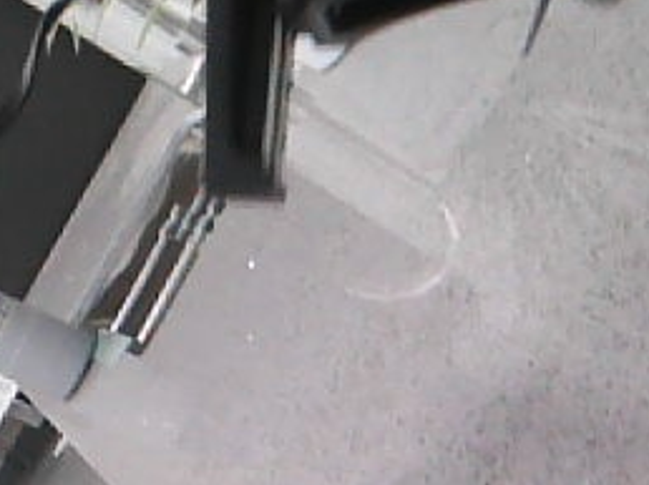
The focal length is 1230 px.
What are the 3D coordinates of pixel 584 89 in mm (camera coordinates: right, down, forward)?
(134, -79, 632)

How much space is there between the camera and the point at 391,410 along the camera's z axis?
632 millimetres

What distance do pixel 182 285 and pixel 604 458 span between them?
0.886m

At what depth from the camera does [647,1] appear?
62.3 cm

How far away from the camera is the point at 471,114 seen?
0.768 metres

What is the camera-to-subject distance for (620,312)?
482 millimetres

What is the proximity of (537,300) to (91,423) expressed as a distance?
0.856 m

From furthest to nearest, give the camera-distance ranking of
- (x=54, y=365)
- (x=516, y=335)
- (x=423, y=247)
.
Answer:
1. (x=54, y=365)
2. (x=423, y=247)
3. (x=516, y=335)

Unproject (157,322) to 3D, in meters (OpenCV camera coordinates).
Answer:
(-0.173, 0.084, 1.285)

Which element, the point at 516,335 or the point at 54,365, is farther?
the point at 54,365

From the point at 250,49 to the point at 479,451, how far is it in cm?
25.9

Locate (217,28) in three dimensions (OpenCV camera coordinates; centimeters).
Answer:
(-2.7, -5.4, 31.8)

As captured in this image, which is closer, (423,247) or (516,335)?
(516,335)

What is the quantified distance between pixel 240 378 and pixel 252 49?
1.990ft

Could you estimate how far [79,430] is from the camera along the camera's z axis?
1346 millimetres

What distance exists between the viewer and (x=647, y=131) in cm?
54.6

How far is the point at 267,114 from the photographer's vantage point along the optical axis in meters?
0.323

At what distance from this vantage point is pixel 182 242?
1.293 meters

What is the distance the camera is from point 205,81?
32.2 cm

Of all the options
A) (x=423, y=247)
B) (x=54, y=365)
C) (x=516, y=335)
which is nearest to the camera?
(x=516, y=335)

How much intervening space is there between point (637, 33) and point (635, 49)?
0.011 meters

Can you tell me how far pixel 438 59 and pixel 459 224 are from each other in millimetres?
241
